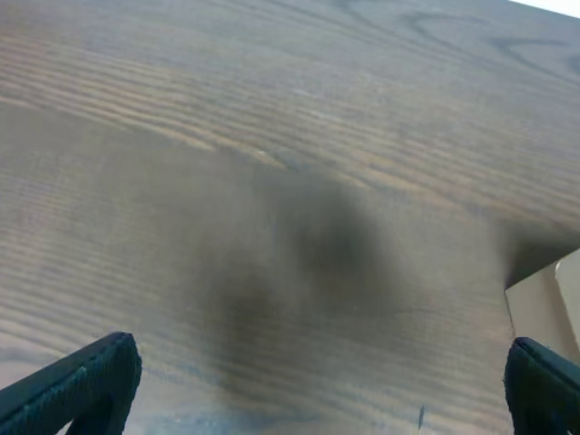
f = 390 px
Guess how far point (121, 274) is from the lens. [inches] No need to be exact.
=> 11 in.
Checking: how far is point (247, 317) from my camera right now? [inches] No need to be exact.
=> 11 in.
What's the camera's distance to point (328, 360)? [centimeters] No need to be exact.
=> 26 cm.
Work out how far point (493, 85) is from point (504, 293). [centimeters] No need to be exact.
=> 24 cm.
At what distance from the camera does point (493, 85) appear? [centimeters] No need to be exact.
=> 41 cm.
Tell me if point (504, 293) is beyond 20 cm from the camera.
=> Yep.
